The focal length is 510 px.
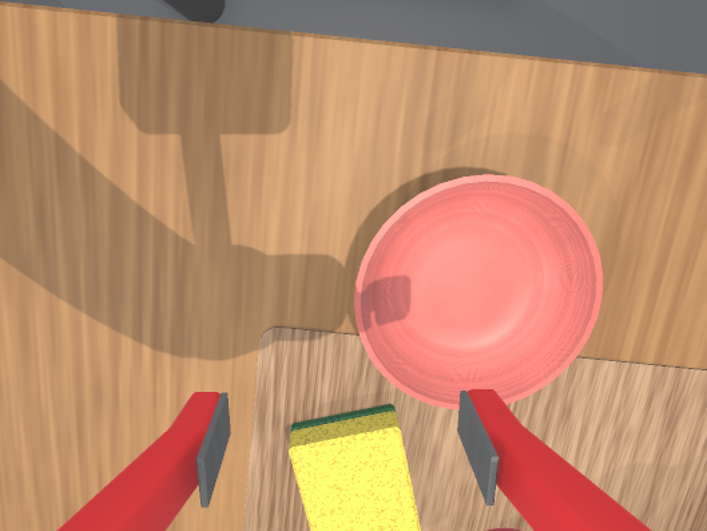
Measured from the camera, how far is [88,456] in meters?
0.284

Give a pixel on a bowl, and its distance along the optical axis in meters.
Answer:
[479,290], 0.265 meters

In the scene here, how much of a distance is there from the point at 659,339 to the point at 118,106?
11.84 inches

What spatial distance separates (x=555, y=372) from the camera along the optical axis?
25.5 cm

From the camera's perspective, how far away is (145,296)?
26.0 cm

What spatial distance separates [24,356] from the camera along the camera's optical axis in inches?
10.43

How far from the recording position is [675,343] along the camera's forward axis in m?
0.286

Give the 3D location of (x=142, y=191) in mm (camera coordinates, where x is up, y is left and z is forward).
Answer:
(36, 103, 246)

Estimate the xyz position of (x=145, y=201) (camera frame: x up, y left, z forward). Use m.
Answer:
(0.031, 0.102, 0.247)

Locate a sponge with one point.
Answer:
(357,492)

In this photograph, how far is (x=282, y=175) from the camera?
0.249m

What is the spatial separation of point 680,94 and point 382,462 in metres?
0.229

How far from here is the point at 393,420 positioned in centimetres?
26.7

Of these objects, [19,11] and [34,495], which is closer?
[19,11]

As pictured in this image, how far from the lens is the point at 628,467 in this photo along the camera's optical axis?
305mm

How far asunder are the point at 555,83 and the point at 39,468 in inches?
13.43

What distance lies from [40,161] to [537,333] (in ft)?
0.848
